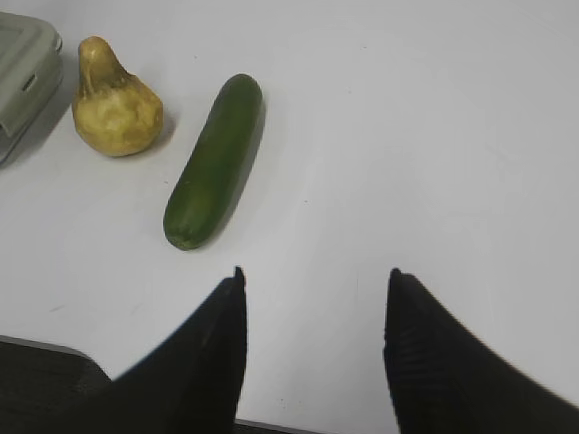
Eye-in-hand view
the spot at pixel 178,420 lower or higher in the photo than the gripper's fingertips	Lower.
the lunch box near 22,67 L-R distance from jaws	Left 219 millimetres.
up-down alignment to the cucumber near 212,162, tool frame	Down 49 millimetres.
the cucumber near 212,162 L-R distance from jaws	Left 74 millimetres.
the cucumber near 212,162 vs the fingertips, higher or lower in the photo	Higher.
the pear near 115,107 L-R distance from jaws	Left 145 millimetres.
